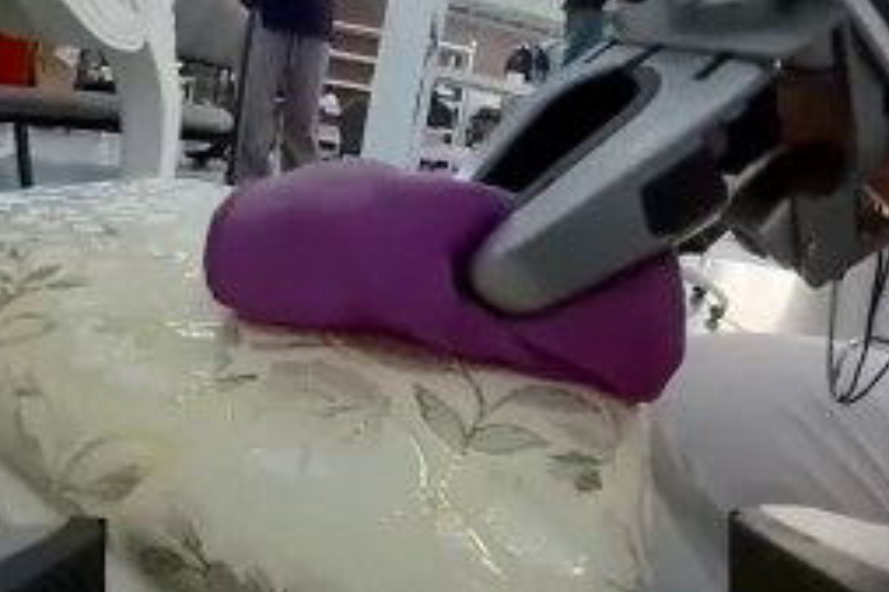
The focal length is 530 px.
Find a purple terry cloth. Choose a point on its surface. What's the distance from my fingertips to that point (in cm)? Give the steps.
Where the fingertips would meet: at (468, 509), depth ≈ 11.0 cm
Purple terry cloth: at (337, 246), depth ≈ 14.0 cm
Forward = object depth - fingertip depth = 14.0 - 11.0 = 3.0 cm
Right of the fingertips ≈ -3.3 cm
Down from the fingertips ≈ -5.9 cm
Total distance = sqrt(forward^2 + right^2 + down^2) = sqrt(3.0^2 + (-3.3)^2 + (-5.9)^2) = 7.4 cm
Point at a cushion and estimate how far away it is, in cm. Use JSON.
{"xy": [421, 534], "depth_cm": 9.1}
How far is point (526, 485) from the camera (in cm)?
10.8
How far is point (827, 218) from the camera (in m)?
0.162
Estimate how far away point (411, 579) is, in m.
0.083
